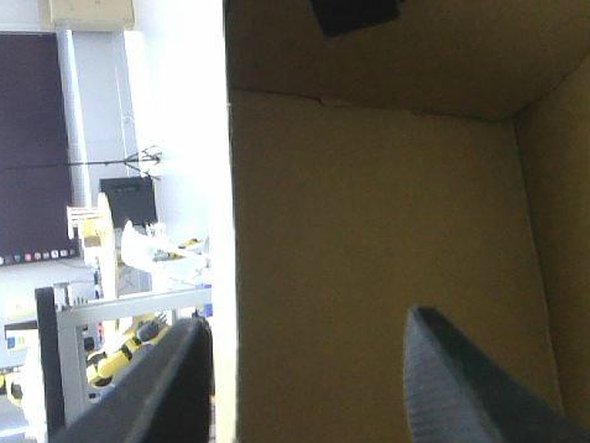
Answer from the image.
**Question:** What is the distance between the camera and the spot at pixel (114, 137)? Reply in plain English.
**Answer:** The distance between the lens and the spot at pixel (114, 137) is 5.16 m.

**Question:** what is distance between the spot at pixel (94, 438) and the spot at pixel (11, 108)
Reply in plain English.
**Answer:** A string stretched from the spot at pixel (94, 438) to the spot at pixel (11, 108) would measure 5.41 m.

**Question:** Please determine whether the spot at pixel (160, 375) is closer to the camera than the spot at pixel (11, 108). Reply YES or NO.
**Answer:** YES

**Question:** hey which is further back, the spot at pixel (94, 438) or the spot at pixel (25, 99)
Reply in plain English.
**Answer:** Comparing the spot at pixel (25, 99) and the spot at pixel (94, 438), the more distant object is the spot at pixel (25, 99).

